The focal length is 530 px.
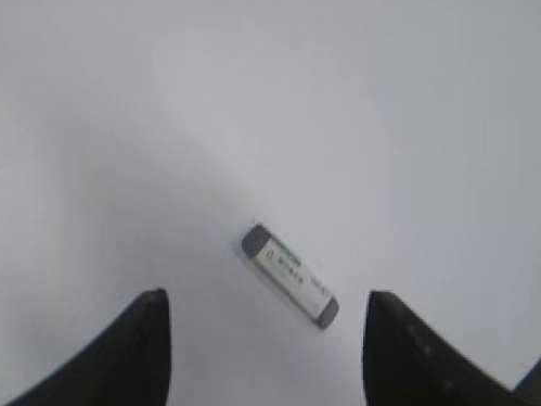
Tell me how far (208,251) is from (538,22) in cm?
28.5

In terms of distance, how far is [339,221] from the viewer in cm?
29.7

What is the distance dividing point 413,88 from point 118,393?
288 mm

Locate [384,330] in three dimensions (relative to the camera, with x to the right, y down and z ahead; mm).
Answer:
(22, 24, 104)

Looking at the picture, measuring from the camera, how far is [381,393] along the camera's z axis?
10.8 cm

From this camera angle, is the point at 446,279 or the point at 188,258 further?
the point at 446,279

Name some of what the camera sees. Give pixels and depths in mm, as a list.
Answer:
- eraser [288,276]: 271 mm

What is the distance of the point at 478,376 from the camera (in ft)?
0.279

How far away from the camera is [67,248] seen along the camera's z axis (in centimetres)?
24.4

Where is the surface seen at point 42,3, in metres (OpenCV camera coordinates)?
(-0.111, -0.097, 0.257)

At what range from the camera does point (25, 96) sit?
24.8cm

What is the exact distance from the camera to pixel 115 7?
270 millimetres

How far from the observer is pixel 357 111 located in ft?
1.023

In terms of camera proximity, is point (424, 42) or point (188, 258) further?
point (424, 42)

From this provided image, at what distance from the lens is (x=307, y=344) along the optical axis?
0.280 metres

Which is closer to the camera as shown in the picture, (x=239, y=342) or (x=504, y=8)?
(x=239, y=342)

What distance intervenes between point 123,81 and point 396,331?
0.210 m

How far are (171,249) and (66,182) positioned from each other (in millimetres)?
58
